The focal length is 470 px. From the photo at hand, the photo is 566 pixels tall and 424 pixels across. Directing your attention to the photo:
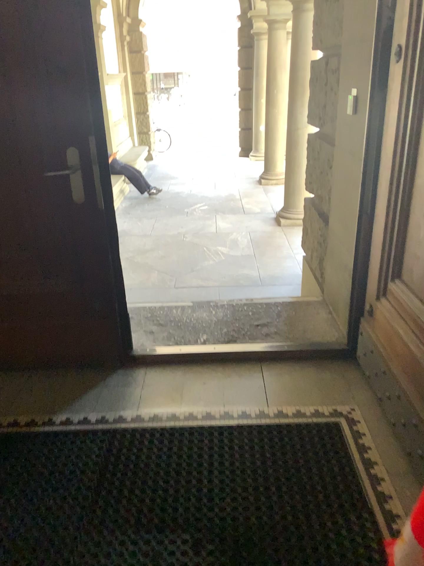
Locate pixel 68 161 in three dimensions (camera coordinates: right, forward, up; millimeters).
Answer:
(-612, 2014, 494)

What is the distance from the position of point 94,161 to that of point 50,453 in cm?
125

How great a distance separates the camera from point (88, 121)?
6.48 ft

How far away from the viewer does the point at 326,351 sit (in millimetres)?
2510

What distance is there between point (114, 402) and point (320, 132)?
224cm

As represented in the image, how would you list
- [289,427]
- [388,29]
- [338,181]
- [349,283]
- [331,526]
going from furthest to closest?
[338,181] > [349,283] > [289,427] > [388,29] > [331,526]

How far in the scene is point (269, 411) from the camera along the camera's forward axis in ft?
6.98

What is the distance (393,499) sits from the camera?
1653 millimetres

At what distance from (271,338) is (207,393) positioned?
55cm

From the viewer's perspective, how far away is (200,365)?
2490mm

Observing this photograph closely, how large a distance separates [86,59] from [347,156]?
1431mm

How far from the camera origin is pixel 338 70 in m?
2.79

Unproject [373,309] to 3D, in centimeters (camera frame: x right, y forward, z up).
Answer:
(73, 212, -15)

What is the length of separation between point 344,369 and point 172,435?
96 cm

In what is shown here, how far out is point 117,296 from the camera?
2.33 meters

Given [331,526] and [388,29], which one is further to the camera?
[388,29]

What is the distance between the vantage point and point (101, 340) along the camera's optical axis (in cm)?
238

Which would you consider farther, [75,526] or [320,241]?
[320,241]

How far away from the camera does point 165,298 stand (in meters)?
4.98

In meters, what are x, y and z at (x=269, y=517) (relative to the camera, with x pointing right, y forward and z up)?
(0.20, 1.62, -0.83)

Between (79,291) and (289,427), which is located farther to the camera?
(79,291)

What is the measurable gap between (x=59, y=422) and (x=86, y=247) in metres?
0.80

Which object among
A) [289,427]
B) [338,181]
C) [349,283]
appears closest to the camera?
[289,427]
